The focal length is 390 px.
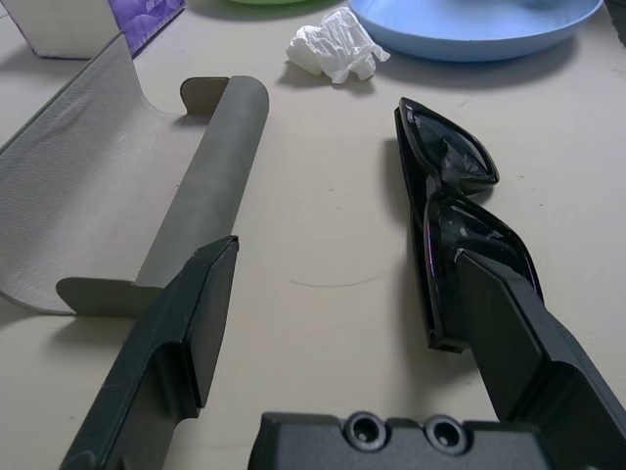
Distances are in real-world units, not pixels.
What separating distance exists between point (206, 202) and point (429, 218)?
0.097m

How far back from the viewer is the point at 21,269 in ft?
0.535

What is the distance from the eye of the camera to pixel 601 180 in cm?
20.7

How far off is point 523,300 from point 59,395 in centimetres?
16.2

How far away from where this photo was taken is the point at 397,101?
26.8 centimetres

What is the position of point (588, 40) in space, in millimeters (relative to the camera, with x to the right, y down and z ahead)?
(224, -159, 311)

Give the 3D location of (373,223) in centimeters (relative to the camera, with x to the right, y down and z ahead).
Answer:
(3.0, -0.6, 19.4)

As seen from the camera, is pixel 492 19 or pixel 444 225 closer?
pixel 444 225

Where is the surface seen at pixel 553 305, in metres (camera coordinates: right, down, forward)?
(0.101, 0.029, 0.160)

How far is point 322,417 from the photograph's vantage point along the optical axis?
6.0 centimetres

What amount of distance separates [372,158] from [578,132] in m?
0.129

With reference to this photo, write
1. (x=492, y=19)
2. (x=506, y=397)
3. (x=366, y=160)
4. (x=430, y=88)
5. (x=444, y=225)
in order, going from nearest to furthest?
1. (x=506, y=397)
2. (x=444, y=225)
3. (x=366, y=160)
4. (x=430, y=88)
5. (x=492, y=19)

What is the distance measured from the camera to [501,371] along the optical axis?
0.093m

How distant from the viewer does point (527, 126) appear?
0.790 feet

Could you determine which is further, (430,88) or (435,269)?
(430,88)

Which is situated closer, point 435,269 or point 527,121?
point 435,269

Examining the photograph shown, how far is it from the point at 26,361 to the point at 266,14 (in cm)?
36.5

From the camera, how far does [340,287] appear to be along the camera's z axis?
6.73 inches

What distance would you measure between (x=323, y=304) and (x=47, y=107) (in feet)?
0.488

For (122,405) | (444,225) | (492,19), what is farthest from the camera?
(492,19)

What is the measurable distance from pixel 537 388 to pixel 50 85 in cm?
37.2

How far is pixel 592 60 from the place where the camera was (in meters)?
0.290

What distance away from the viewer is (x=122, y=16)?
0.305m
